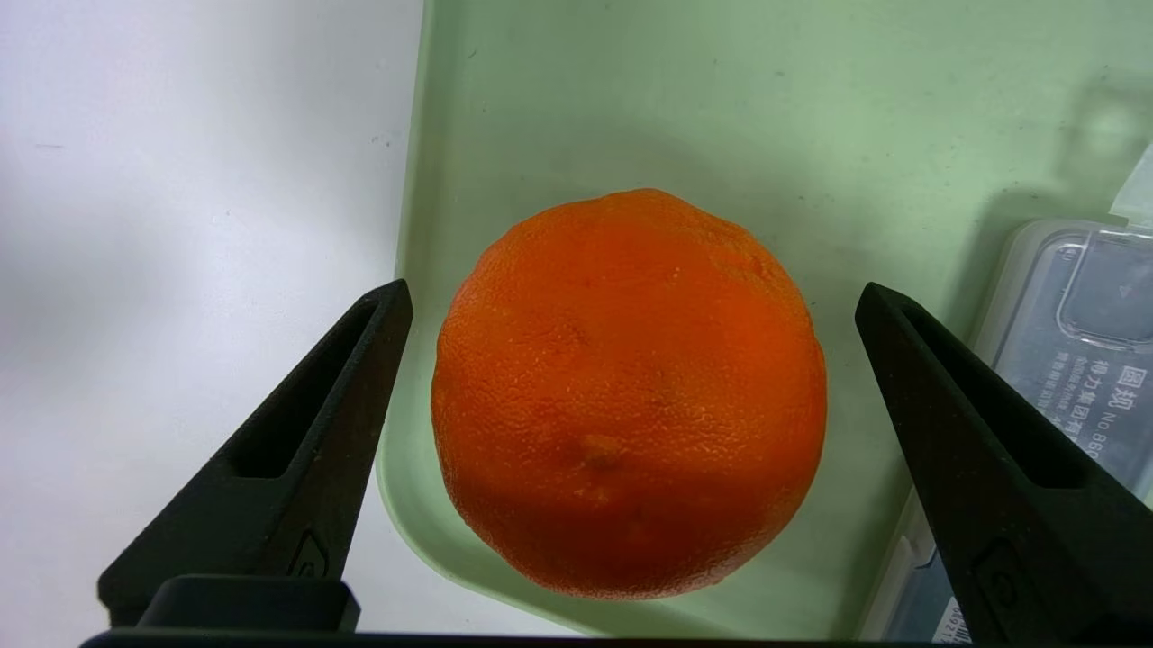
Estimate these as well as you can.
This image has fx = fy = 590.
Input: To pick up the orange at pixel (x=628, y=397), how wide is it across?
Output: The orange at pixel (x=628, y=397) measures 6.2 cm across.
